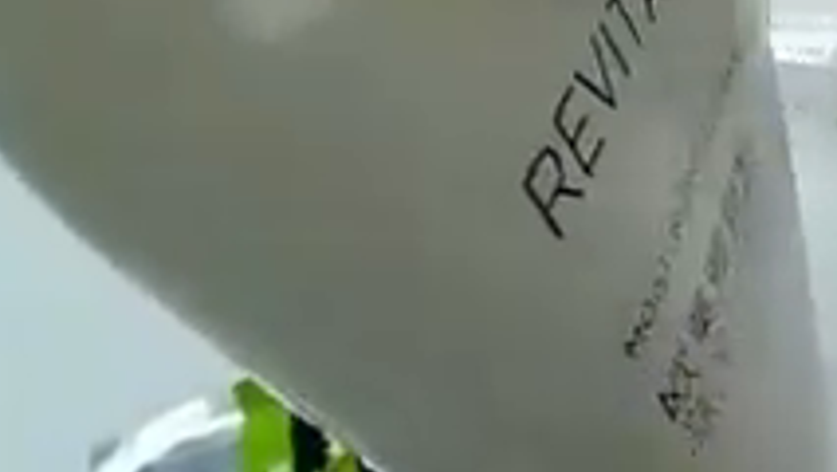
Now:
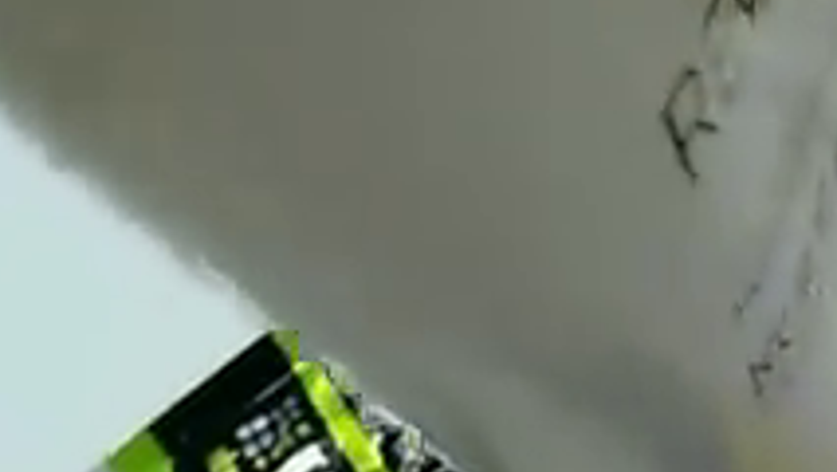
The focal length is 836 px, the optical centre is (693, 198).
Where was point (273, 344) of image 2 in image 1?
hidden
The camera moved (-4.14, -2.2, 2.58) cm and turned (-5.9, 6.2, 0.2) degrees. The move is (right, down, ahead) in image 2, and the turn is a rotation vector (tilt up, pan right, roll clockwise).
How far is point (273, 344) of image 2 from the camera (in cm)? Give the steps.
Match in image 1: hidden, so can't triangulate
Depth ≈ 20.6 cm
